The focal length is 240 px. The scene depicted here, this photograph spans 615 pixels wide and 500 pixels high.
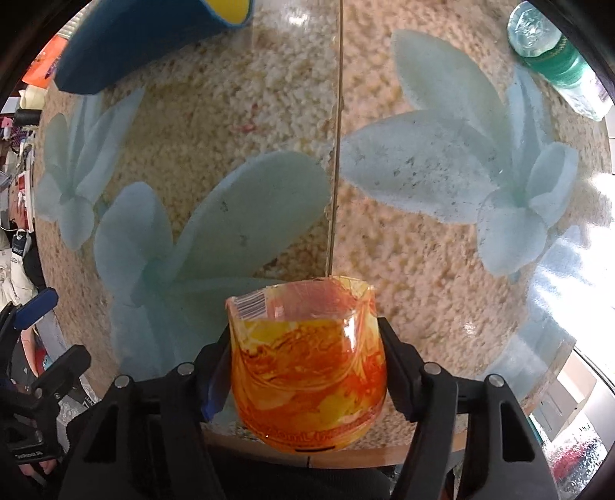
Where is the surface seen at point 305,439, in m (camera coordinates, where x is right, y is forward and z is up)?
(0.000, 0.064, -0.061)

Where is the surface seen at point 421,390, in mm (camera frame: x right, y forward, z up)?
(38, 63, -43)

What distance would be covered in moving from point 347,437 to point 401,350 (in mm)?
40

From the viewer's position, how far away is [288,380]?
2.68 inches

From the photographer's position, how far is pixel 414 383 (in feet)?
0.215

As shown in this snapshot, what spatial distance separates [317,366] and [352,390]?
16 millimetres

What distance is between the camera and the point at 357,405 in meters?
0.070

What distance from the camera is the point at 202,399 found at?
0.062 metres

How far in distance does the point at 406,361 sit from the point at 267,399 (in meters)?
0.053

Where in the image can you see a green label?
(557, 57)

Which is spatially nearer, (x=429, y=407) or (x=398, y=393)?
(x=429, y=407)

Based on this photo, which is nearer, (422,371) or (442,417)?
(442,417)

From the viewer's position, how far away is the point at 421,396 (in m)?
0.061

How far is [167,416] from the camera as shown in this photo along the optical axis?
4.9cm

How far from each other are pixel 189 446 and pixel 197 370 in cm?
3.3

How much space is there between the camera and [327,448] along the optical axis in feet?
0.212

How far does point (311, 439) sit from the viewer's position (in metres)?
0.064
